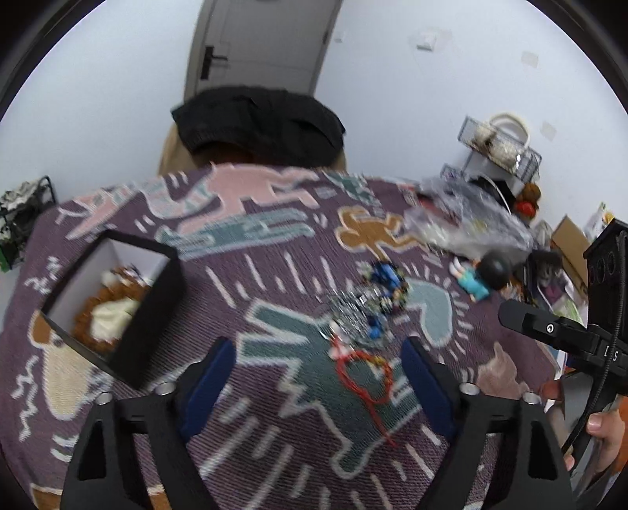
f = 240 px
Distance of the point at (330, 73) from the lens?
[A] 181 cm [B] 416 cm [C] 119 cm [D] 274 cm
[C] 119 cm
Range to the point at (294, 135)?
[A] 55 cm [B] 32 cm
[A] 55 cm
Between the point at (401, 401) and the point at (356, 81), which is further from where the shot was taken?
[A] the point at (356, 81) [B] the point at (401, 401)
[A] the point at (356, 81)
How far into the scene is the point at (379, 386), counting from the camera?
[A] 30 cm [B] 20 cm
[B] 20 cm
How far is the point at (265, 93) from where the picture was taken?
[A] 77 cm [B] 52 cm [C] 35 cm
[B] 52 cm
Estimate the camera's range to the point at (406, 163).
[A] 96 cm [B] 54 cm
[A] 96 cm
